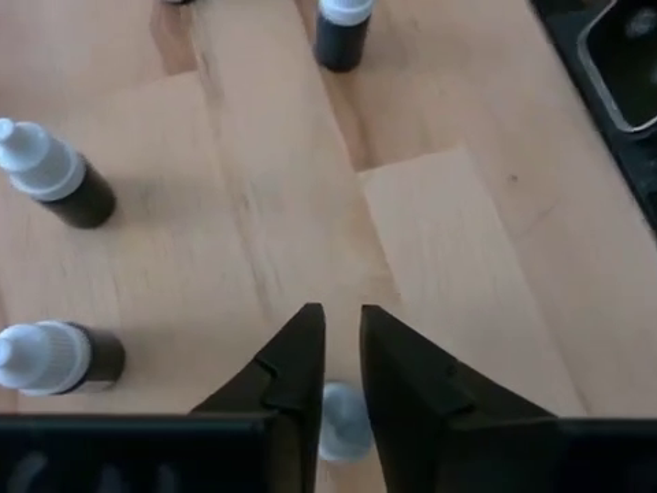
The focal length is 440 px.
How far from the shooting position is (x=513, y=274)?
15.6 centimetres

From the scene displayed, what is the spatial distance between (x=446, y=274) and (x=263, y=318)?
0.211 feet

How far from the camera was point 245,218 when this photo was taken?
0.507 feet

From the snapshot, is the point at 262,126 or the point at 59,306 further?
the point at 262,126

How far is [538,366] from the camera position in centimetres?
14.8

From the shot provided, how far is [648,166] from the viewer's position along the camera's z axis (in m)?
0.161

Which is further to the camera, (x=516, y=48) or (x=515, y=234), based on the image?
(x=516, y=48)

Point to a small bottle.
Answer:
(344, 419)

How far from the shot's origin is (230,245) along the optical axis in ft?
0.496

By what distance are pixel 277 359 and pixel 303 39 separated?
0.461 ft

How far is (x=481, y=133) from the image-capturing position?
0.166 metres

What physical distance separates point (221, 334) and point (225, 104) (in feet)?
0.281

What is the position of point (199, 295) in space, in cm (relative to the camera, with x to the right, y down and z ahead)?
(-4.3, 1.6, 14.5)

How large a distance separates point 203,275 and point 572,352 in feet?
0.413

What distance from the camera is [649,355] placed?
151 millimetres

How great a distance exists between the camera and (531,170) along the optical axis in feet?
0.536

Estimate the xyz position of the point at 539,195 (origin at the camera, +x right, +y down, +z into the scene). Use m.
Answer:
(0.075, -0.018, 0.161)
